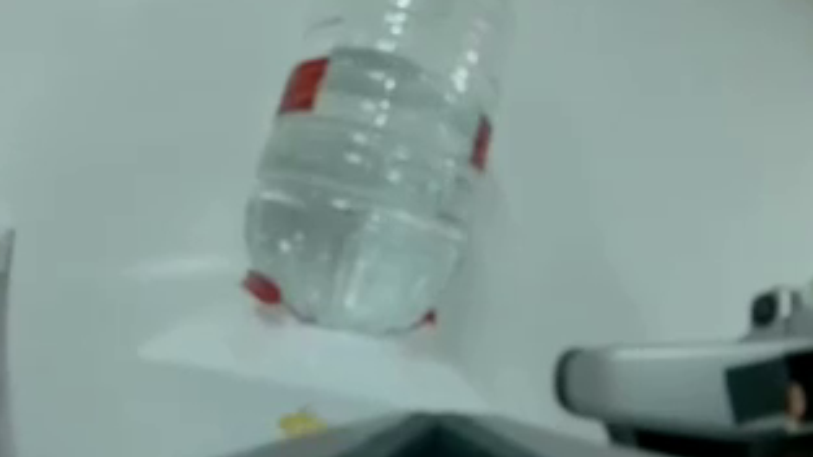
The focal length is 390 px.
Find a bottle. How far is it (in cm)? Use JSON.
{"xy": [375, 154], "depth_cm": 34.3}
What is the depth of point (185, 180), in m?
0.535
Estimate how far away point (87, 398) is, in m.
0.474
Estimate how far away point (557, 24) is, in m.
0.735
